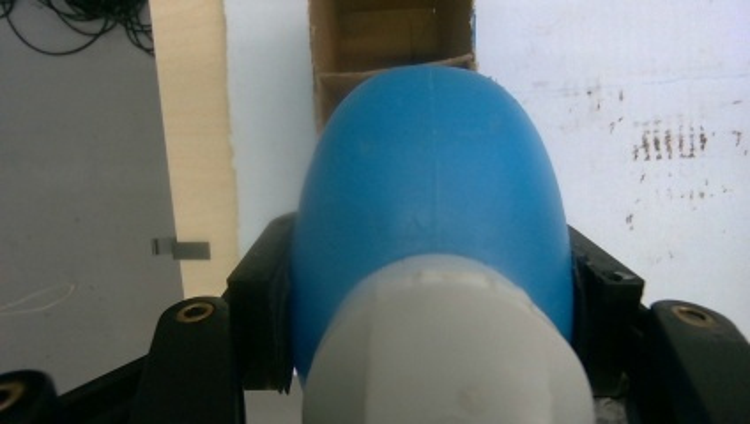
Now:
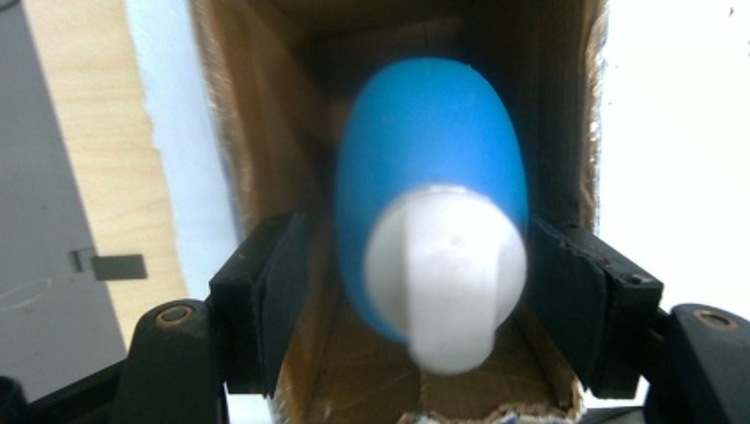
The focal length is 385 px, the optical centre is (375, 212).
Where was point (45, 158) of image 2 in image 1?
[86, 176]
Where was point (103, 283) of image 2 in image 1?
[177, 262]
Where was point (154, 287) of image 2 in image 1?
[214, 266]
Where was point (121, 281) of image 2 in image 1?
[190, 261]
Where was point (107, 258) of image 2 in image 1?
[183, 243]
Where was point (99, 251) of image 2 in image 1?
[178, 238]
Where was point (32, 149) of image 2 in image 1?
[76, 168]
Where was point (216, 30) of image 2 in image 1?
[320, 114]
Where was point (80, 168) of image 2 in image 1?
[175, 179]
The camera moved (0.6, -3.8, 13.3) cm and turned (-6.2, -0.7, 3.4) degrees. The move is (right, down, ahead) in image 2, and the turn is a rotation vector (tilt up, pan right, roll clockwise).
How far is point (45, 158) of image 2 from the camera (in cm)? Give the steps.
Same point in image 1: (86, 176)
Lens distortion: small
With the camera's turn undone = (86, 176) rotated by (6.2, 0.7, -3.4) degrees = (87, 151)
Disparity in x = 87 − 45 = 42 px
Pixels from centre = 87 − 375 = -288 px
Depth = (focal length × move right − pixels from centre × move ahead) ÷ disparity = (385 × 0.6 − (-288) × 13.3) ÷ 42 = (231 − (-3830.4)) ÷ 42 = 4061.4 ÷ 42 = 96.7 cm
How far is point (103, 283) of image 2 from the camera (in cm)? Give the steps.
Same point in image 1: (177, 262)
Lens distortion: small
With the camera's turn undone = (177, 262) rotated by (6.2, 0.7, -3.4) degrees = (187, 231)
Disparity in x = 187 − 103 = 84 px
Pixels from centre = 187 − 375 = -188 px
Depth = (focal length × move right − pixels from centre × move ahead) ÷ disparity = (385 × 0.6 − (-188) × 13.3) ÷ 84 = (231 − (-2500.4)) ÷ 84 = 2731.4 ÷ 84 = 32.5 cm
